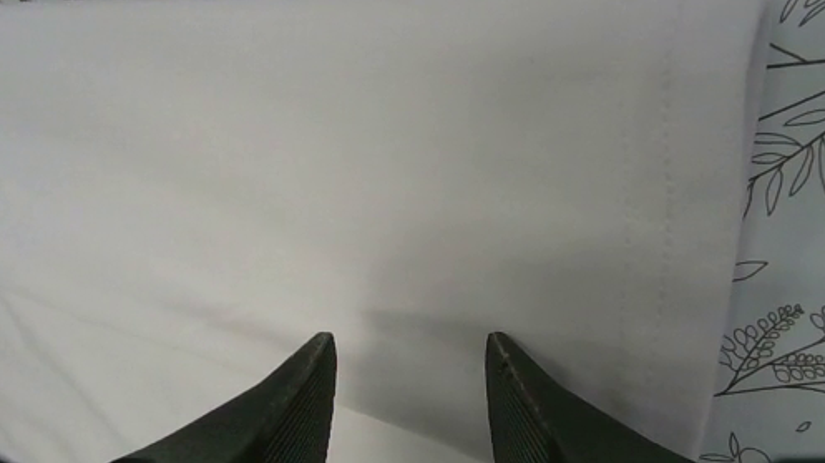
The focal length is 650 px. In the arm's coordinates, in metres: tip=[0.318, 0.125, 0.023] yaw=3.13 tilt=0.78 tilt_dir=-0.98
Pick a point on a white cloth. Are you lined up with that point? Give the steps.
White cloth: at (146, 191)
Going straight down, the gripper lands at: (436, 330)
Offset right in the picture ≈ -0.099 m
Offset up in the picture ≈ 0.028 m
Picture right, in the arm's axes = (cos(yaw), sin(yaw)) = (cos(3.13), sin(3.13)) = (-1.000, 0.012)
Picture up, in the arm's axes = (-sin(yaw), cos(yaw)) = (-0.012, -1.000)
Move = offset right × picture right + offset up × picture up = -0.099 × (-1.000, 0.012) + 0.028 × (-0.012, -1.000) = (0.099, -0.029) m
New position = tip + move = (0.318, 0.125) + (0.099, -0.029) = (0.417, 0.096) m
Length of the move = √(0.099² + (-0.029)²) = 0.103 m
Lined up (within 0.02 m)? 0.103 ≥ 0.02, so no
